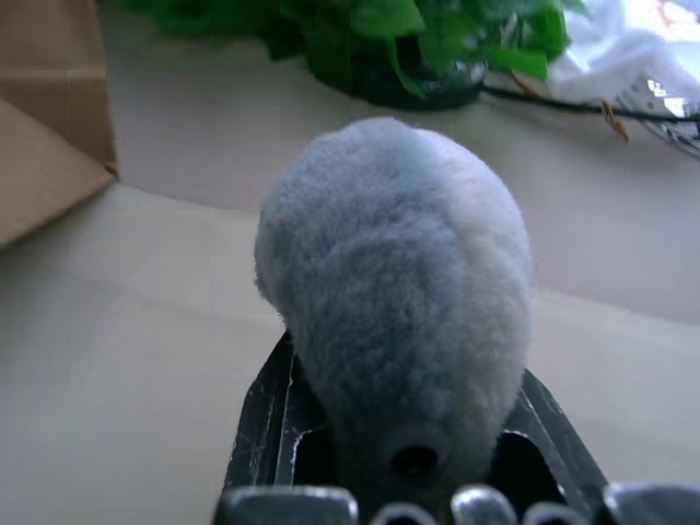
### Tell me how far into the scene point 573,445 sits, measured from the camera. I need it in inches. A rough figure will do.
About 2 in.

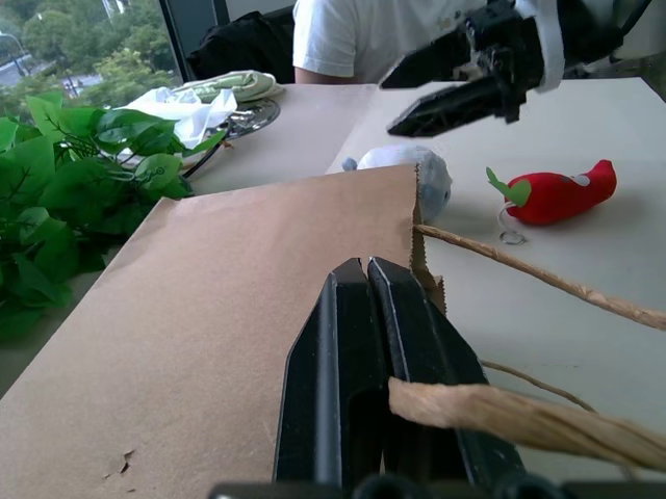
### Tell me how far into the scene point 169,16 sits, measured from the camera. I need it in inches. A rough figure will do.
About 38 in.

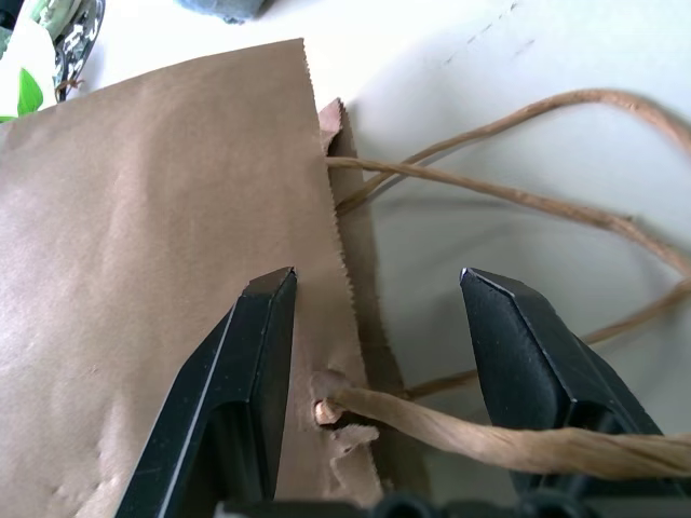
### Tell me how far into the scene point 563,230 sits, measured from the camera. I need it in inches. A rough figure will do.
About 4 in.

